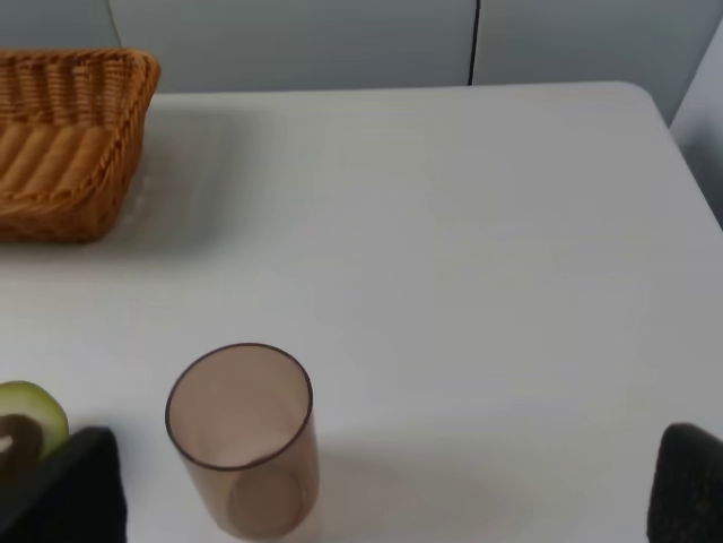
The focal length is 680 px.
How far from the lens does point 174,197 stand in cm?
57.1

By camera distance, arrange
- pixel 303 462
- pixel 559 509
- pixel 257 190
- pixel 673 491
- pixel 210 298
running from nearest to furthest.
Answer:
pixel 673 491 → pixel 303 462 → pixel 559 509 → pixel 210 298 → pixel 257 190

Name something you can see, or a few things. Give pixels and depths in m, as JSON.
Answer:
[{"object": "brown cup", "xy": [242, 438], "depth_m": 0.405}]

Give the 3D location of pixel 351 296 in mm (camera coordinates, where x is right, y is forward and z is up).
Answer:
(-5, 494, -15)

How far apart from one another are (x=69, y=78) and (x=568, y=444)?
0.51 m

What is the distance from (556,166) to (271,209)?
24.8 centimetres

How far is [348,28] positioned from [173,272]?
14.37 inches

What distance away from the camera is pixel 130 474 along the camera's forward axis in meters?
0.41

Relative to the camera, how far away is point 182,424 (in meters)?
0.34

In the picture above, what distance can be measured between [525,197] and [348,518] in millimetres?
306

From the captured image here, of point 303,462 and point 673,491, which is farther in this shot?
point 303,462

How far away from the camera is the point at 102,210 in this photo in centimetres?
51.1

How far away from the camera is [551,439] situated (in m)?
0.42

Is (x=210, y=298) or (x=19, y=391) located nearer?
(x=19, y=391)

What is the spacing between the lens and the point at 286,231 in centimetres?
54.2

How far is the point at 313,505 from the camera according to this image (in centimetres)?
38.8

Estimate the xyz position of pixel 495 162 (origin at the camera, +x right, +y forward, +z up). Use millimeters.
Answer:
(120, 597, 99)

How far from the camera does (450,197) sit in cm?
56.7
